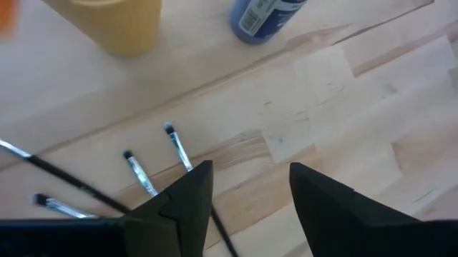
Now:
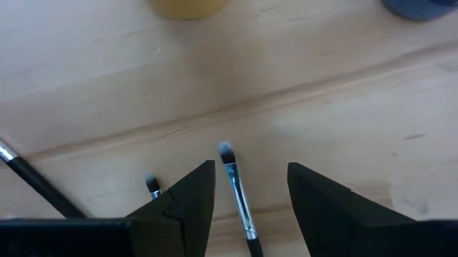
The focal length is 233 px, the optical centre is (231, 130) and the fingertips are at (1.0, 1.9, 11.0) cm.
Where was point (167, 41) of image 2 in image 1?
[121, 69]
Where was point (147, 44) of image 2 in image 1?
[108, 72]
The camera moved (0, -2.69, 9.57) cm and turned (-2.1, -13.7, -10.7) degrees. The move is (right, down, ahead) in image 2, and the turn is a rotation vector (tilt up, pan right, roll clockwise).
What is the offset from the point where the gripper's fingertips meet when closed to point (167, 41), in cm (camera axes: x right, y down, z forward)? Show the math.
Same point in image 1: (121, 69)
Lens distortion: small
Without the rotation = (121, 69) rotated by (2.1, 13.7, 10.7) degrees = (195, 51)
Shift in x = 195 - 167 = 28 px
Pixels from centre = 195 - 231 = -36 px
Depth = (focal length * move right - pixels from centre * move ahead) / shift = (233 * 0 - (-36) * 9.57) / 28 = (0 - (-344.52)) / 28 = 344.52 / 28 = 12.3 cm
Right of the camera = (x - centre x) * depth / focal length = (167 - 231) * 12.3 / 233 = -3.4 cm
Down from the camera = (y - centre y) * depth / focal length = (41 - 130) * 12.3 / 233 = -4.7 cm
From the fingertips = (right, down, depth) - fingertips = (-3.4, -4.7, 12.3) - (1.0, 1.9, 11.0) = (-4.4, -6.6, 1.3) cm
Between the fingers? no
